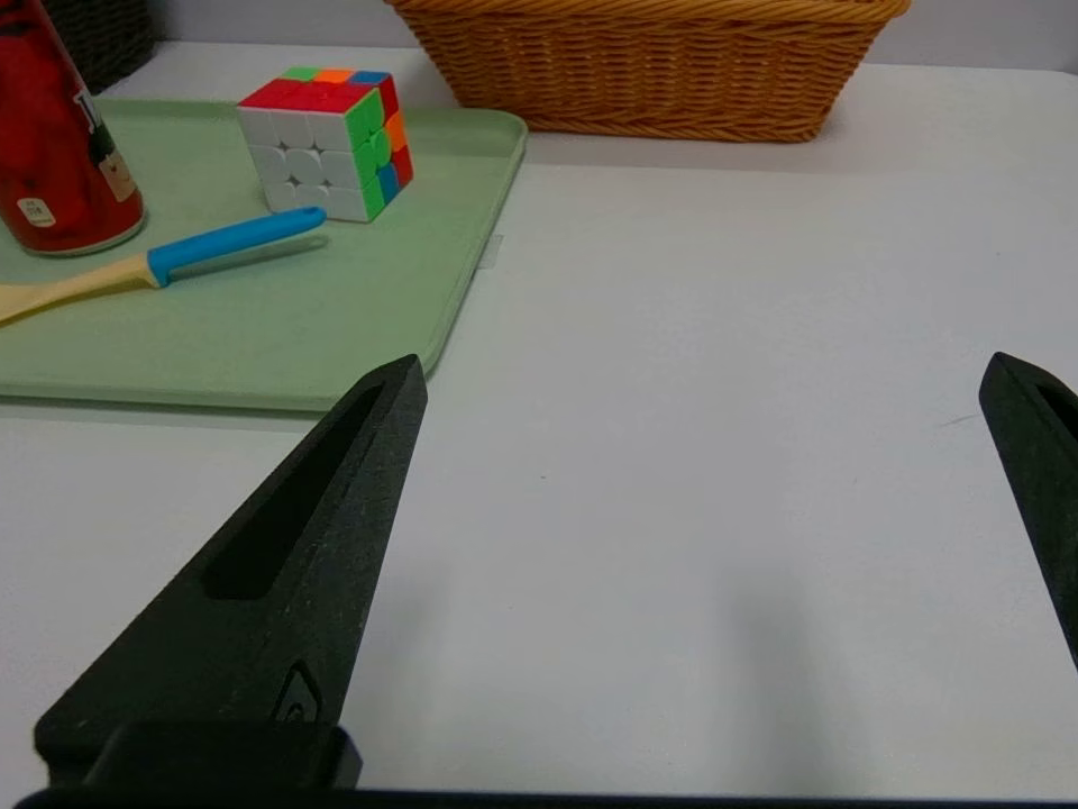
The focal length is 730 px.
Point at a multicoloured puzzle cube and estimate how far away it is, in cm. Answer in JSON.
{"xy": [320, 119], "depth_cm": 33.1}
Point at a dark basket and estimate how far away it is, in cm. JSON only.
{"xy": [116, 48], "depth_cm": 51.2}
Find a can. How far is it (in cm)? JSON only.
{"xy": [0, 88], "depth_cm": 29.0}
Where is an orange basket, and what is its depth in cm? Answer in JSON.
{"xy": [655, 69], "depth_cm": 41.3}
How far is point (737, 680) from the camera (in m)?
0.193
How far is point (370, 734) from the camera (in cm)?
18.1
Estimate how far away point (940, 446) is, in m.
0.258
